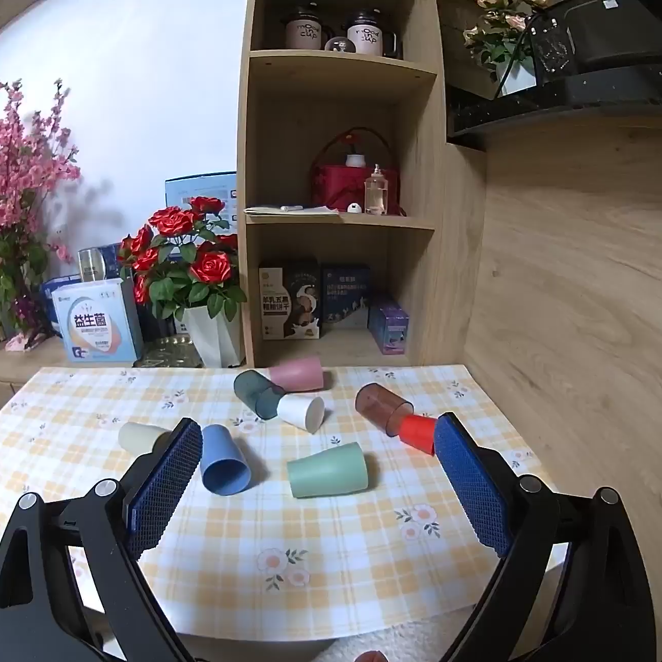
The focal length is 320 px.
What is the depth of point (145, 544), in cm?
6.2
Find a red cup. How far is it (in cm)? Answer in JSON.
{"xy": [415, 428], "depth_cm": 48.5}
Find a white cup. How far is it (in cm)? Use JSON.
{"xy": [304, 412], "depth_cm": 51.4}
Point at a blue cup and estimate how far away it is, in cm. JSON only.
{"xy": [225, 470], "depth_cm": 43.1}
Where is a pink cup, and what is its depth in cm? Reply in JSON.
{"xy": [296, 376], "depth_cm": 63.1}
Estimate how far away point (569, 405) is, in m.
0.382
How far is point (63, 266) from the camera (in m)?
0.924
